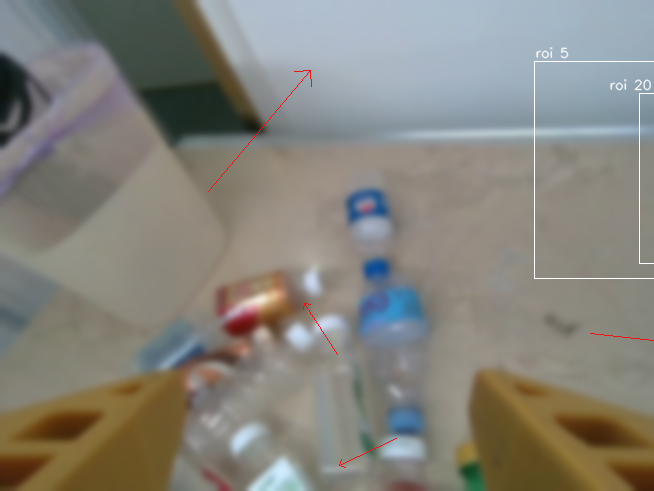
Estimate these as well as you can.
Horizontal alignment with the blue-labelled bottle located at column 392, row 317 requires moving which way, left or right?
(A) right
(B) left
A
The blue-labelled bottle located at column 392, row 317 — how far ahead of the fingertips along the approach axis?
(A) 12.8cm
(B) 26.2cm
B
